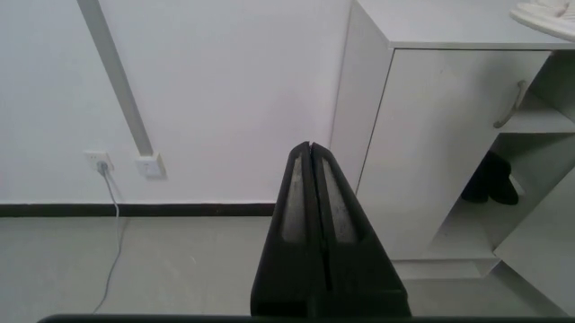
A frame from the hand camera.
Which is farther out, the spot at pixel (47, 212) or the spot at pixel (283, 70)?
The spot at pixel (47, 212) lies farther out.
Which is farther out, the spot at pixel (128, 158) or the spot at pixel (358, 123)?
The spot at pixel (128, 158) lies farther out.
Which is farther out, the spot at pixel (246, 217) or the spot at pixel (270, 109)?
The spot at pixel (246, 217) lies farther out.
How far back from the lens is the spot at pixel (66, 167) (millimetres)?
Roughly 897 millimetres.
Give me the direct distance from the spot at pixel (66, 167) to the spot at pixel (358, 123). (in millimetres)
Somewhere around 879 millimetres.
